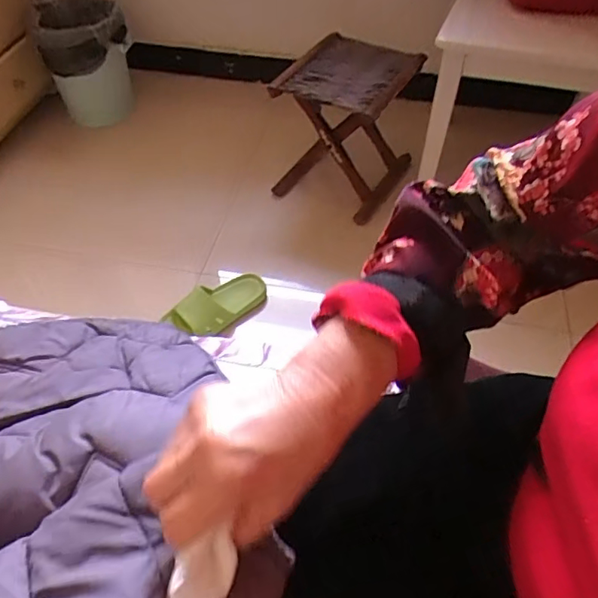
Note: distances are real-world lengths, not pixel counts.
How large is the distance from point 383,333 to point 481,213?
0.380 feet

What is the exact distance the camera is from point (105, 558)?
31.7 centimetres

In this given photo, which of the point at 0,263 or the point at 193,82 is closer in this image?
the point at 0,263

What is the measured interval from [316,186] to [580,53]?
0.69 meters

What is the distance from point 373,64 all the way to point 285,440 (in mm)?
1188

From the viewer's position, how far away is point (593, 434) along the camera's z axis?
10.50 inches

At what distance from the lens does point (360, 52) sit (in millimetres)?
1328

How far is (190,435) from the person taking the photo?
0.30 m

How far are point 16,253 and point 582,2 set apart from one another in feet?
4.55

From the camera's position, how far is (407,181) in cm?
148.3

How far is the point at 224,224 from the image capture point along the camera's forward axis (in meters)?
1.46

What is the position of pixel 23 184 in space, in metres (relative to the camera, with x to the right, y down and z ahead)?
(-0.703, -0.293, 1.402)

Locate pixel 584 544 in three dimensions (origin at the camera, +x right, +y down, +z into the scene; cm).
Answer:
(13.8, 11.9, 26.6)

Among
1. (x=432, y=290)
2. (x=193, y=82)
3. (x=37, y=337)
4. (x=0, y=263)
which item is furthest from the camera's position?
(x=193, y=82)

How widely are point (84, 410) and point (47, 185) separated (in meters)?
1.21

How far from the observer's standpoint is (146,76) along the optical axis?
5.306 ft

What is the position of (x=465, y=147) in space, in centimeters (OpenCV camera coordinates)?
(49.7, -45.0, 163.6)

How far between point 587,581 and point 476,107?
153.4 centimetres

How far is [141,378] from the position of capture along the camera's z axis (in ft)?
1.55

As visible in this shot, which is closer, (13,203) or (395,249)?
(395,249)

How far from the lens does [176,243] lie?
1.43 m

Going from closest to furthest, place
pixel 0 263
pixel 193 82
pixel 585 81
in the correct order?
pixel 585 81
pixel 0 263
pixel 193 82

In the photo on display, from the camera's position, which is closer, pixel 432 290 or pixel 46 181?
pixel 432 290
